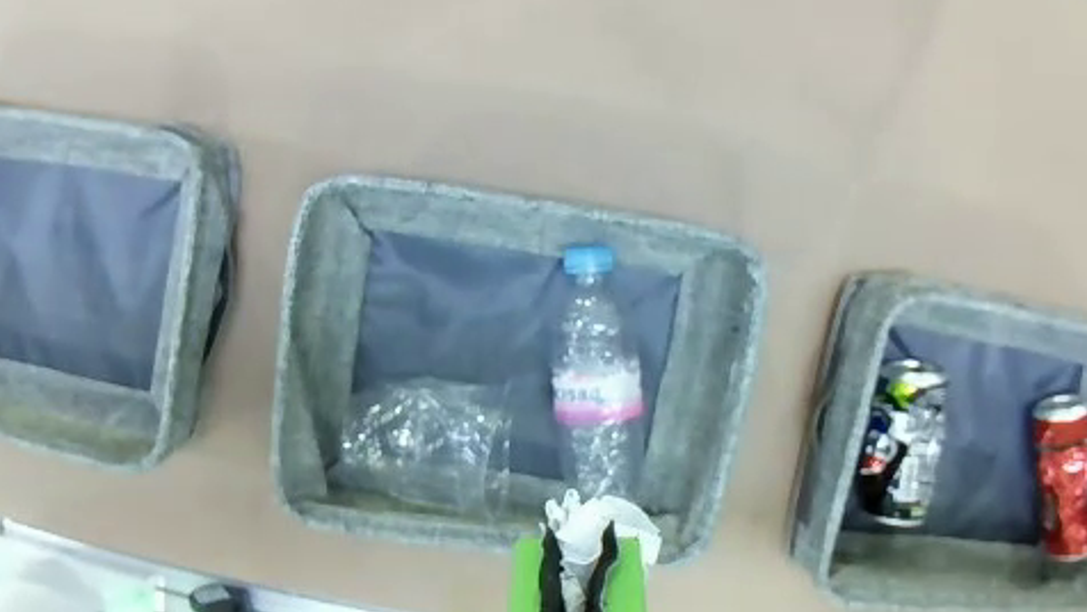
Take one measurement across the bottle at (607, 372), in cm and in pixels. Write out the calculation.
True size ≈ 5.6 cm
Opposite edges: (553, 372), (640, 372)
Apparent size = 640 - 553 = 87 px
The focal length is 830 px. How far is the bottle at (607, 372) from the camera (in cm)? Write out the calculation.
Depth = focal length × true size / apparent size = 830 × 5.6 / 87 = 53.4 cm
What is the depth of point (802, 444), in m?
0.590
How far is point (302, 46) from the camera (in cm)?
52.3
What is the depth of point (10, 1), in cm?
50.3
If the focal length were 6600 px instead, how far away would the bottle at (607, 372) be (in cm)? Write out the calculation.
Depth = focal length × true size / apparent size = 6600 × 5.6 / 87 = 424.8 cm
